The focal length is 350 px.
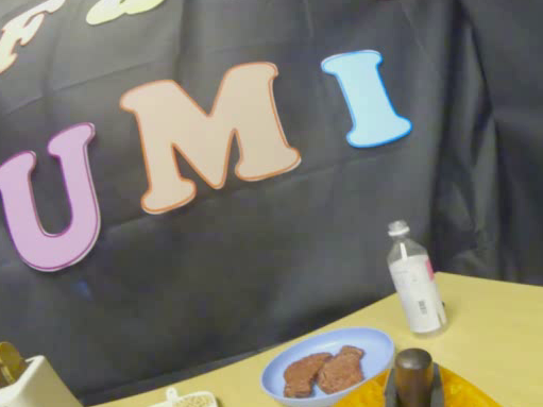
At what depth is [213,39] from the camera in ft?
2.70

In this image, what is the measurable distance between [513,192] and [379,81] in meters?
0.58

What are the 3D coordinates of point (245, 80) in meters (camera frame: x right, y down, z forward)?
(-0.089, -0.346, 0.831)

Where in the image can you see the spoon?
[413,372]

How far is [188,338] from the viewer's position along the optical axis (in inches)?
28.83

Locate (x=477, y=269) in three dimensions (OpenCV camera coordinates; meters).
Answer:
(0.599, 0.223, 0.876)

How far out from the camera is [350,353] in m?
0.47

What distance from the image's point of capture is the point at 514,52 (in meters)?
0.80

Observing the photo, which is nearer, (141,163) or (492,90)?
(141,163)

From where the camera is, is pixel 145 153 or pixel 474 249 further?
pixel 474 249

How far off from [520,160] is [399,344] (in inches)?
31.09

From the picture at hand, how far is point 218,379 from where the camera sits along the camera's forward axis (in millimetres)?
558

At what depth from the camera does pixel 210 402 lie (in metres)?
0.45

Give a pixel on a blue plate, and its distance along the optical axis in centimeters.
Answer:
[334,339], 54.7 centimeters

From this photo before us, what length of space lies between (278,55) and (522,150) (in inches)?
30.70

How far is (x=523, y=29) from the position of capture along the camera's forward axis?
0.75 m

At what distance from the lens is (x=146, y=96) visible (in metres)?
0.77

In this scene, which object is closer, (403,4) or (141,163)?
(141,163)

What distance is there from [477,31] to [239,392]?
1.32m

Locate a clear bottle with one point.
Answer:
(417, 280)
